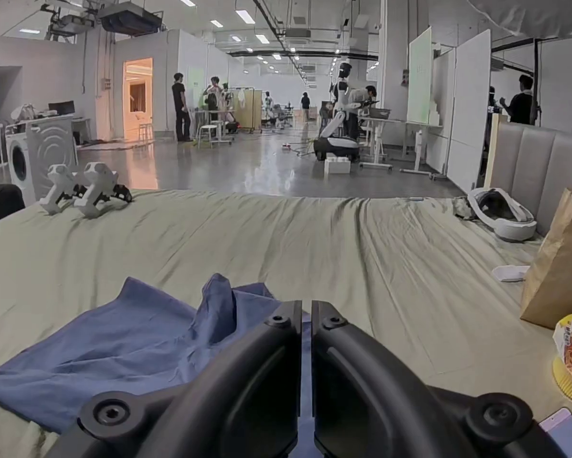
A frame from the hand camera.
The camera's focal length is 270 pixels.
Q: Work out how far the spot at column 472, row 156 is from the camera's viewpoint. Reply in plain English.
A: Around 2.36 metres.
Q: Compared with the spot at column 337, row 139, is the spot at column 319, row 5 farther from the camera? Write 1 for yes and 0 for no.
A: 1
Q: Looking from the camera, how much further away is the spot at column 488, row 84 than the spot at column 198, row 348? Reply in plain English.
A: It's 1.46 metres deeper.
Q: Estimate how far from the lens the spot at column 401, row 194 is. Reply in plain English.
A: I'd say 2.74 metres.
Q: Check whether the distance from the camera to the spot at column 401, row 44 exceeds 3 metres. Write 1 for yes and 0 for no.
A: 1
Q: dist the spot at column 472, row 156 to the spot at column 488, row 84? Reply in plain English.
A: About 0.79 metres, straight-line.
